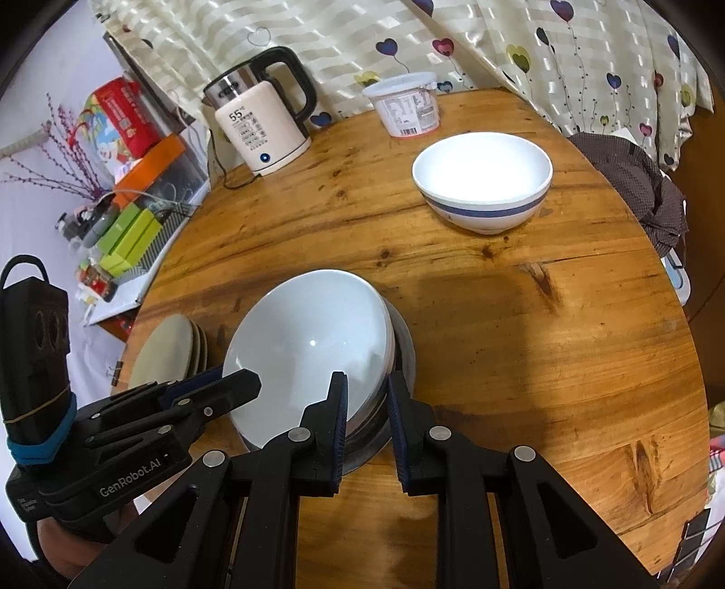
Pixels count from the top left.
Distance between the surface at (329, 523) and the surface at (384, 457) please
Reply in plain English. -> Straight-line distance, the surface at (329, 523) to the surface at (384, 457): 2.4 inches.
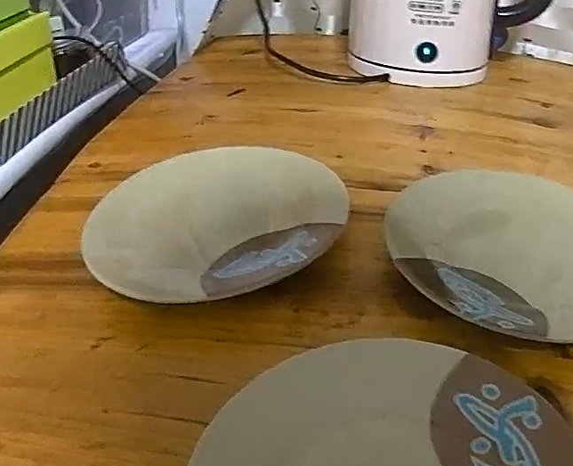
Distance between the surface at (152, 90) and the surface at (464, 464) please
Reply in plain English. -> Straight-line distance, the surface at (152, 90) to the surface at (464, 464): 18.7 inches.
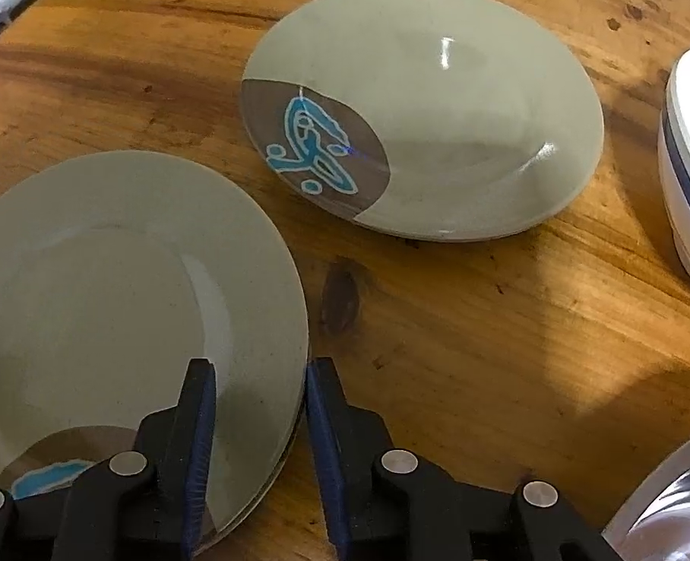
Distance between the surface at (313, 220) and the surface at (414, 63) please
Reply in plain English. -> Straight-line distance, the surface at (313, 220) to the surface at (414, 63): 3.4 inches.
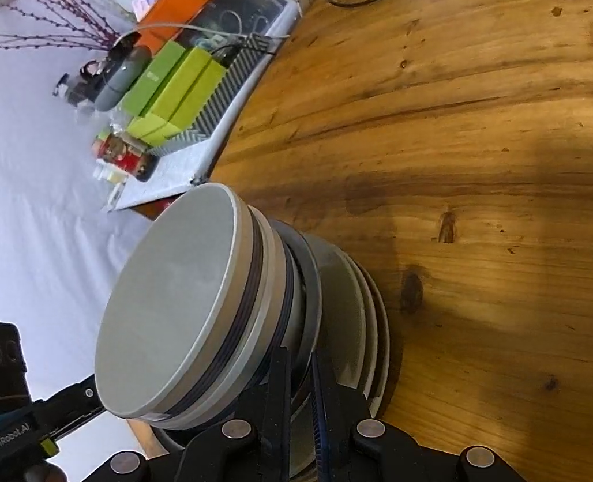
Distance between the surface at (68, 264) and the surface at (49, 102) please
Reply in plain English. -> Straight-line distance, the surface at (68, 264) to the surface at (49, 102): 21.4 inches.
